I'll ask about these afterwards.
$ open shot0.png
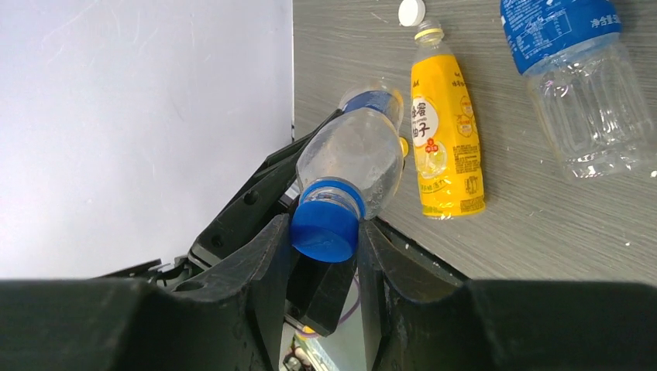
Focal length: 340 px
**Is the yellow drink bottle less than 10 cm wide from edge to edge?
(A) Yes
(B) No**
A

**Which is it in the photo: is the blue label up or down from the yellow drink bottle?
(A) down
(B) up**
B

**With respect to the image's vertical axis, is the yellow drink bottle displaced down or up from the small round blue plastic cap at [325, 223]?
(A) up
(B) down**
A

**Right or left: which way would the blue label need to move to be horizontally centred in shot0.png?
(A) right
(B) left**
B

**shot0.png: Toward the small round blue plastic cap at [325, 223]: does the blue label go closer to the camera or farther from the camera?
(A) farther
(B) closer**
B

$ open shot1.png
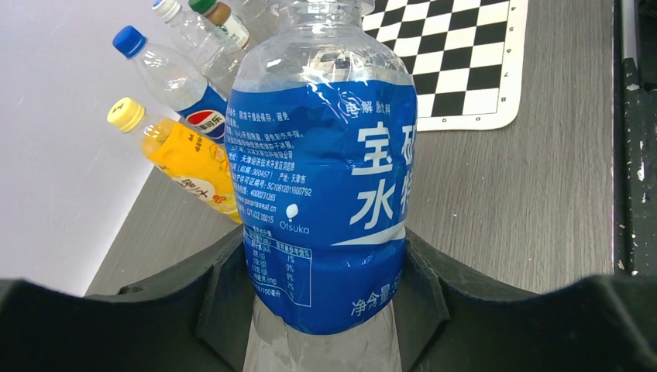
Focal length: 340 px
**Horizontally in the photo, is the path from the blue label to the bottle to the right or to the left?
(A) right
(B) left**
B

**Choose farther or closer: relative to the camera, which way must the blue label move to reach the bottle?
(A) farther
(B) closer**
A

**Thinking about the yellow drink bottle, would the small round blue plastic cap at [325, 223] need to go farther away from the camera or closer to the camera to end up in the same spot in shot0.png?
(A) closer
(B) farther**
B

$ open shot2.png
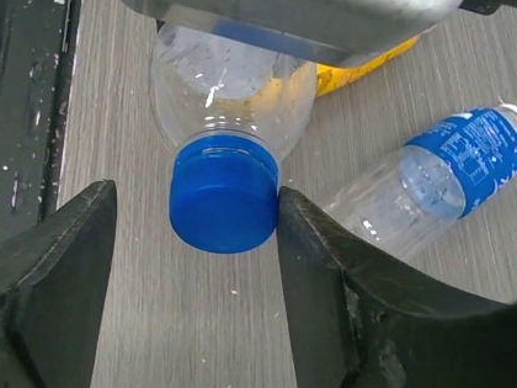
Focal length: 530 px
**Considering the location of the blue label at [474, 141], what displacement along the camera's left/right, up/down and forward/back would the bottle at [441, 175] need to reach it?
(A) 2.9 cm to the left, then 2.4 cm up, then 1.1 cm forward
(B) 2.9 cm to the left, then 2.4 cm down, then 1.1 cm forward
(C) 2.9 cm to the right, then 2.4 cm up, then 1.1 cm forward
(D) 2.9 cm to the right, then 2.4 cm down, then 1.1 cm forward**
C

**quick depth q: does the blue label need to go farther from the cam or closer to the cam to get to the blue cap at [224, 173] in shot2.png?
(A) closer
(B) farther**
A

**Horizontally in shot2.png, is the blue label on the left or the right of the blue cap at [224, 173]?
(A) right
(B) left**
A

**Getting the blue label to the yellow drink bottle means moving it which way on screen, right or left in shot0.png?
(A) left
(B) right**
A

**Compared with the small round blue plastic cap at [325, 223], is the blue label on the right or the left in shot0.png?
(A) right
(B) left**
A

